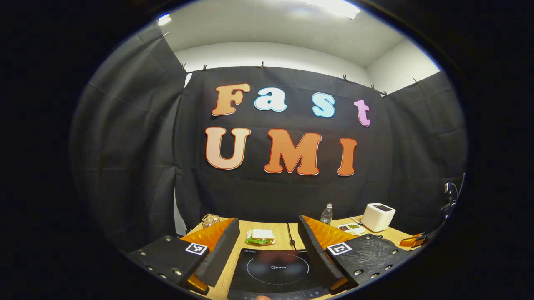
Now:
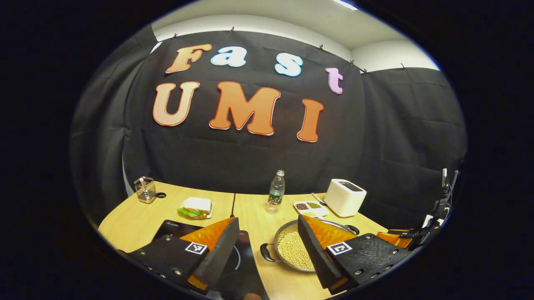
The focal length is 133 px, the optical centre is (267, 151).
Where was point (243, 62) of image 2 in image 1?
[285, 106]
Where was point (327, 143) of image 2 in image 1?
[362, 173]
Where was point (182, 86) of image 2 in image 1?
[233, 131]
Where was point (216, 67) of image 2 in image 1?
[261, 112]
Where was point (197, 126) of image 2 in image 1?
[252, 170]
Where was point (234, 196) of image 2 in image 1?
[287, 225]
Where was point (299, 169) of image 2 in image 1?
[340, 199]
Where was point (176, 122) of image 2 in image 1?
[232, 166]
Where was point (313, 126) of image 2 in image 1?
[349, 161]
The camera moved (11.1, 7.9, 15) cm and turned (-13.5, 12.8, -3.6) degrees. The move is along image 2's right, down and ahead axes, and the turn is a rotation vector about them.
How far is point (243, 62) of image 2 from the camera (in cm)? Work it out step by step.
Match in image 1: (285, 106)
Lens distortion: too large to triangulate
Depth by eye ≈ 65.5 cm
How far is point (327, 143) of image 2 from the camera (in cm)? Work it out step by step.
Match in image 1: (362, 173)
Lens distortion: too large to triangulate
Depth by eye ≈ 84.5 cm
